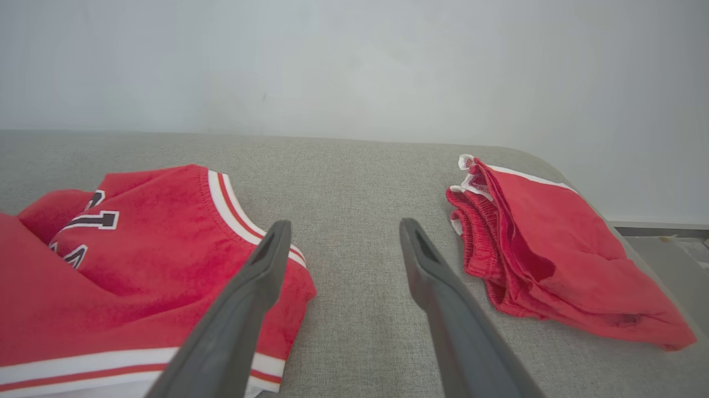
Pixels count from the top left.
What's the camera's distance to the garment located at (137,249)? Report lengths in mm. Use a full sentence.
In camera coordinates, the garment located at (137,249) has a depth of 166 mm.
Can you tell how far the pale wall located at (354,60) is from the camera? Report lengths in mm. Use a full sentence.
Relative to the camera, the pale wall located at (354,60) sits at a depth of 473 mm.
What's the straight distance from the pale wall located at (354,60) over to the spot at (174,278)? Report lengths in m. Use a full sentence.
Measured in 3D, the distance from the pale wall located at (354,60) to the spot at (174,278) is 0.434 m.
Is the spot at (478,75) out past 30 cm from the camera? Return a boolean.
true
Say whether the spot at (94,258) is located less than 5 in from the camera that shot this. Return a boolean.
false
